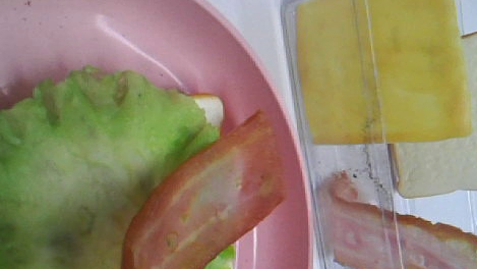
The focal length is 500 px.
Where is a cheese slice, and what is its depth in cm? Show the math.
Position in the image: (400, 89)
Edge pixels: (298, 69), (461, 45)
Apparent span = sqrt((461 - 298)^2 + (69 - 45)^2) = 165 px
Physical span ≈ 8.4 cm
Distance = focal length * physical span / apparent span = 500 * 8.4 / 165 = 25.5 cm
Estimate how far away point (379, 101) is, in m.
0.25
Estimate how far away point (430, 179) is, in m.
0.35
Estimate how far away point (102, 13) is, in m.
0.18
